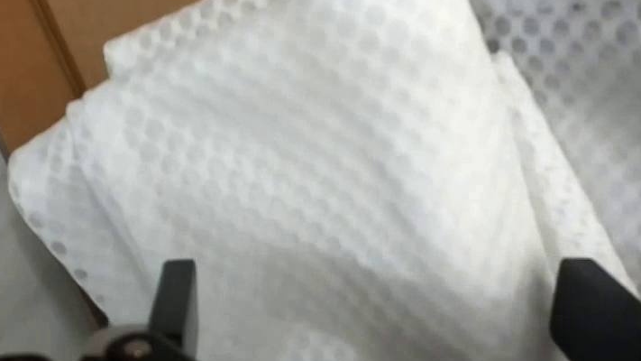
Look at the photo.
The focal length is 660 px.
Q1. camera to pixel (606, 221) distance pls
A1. Estimated at 0.181 metres.

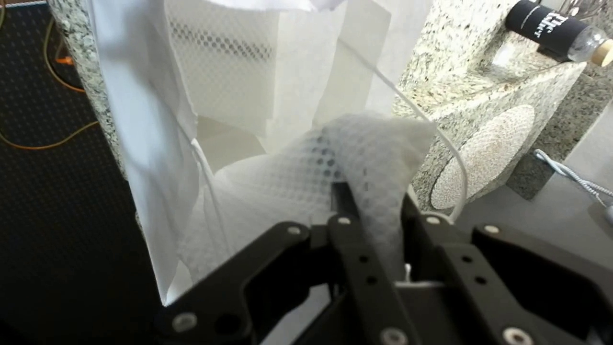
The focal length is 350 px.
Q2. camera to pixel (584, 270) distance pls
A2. Estimated at 0.099 metres.

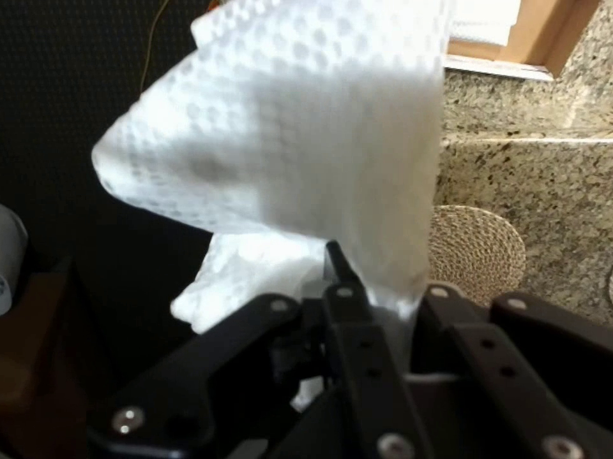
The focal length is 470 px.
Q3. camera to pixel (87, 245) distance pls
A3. Estimated at 1.797 metres.

